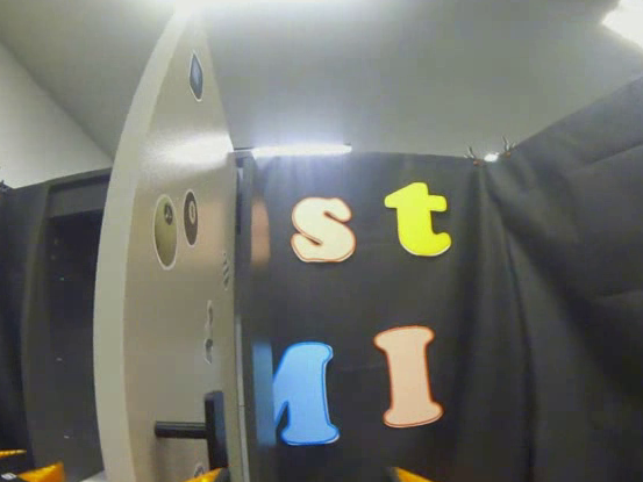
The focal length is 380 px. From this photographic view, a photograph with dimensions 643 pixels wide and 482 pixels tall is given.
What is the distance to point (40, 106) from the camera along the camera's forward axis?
162.7 centimetres

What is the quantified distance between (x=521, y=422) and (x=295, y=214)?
2.755ft

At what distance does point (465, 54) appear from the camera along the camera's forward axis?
5.075ft

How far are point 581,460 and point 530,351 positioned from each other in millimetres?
314

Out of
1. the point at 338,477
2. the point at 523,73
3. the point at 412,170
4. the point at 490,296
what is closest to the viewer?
the point at 338,477

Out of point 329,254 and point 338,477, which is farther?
point 329,254

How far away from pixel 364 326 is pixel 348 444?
0.322 metres

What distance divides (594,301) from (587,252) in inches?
5.10

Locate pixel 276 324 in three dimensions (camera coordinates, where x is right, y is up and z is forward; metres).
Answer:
(-0.109, -0.226, 0.865)

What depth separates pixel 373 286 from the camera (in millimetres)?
923

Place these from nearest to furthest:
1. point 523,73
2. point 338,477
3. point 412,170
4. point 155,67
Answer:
point 155,67 → point 338,477 → point 412,170 → point 523,73

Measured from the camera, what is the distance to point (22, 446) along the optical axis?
51.0cm

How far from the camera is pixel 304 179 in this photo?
1106 millimetres

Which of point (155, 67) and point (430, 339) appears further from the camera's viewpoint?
point (430, 339)

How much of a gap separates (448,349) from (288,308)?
1.338 feet

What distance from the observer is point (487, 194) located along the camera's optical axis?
3.414 feet

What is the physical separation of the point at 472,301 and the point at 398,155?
578mm

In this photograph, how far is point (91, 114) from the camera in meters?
1.892

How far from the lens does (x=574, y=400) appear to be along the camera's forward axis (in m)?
0.588

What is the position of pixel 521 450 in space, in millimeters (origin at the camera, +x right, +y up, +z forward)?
(474, -508, 629)

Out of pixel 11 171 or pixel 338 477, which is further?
pixel 11 171

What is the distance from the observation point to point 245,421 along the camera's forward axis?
0.368m

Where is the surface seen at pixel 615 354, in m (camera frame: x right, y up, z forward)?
(0.612, -0.218, 0.552)
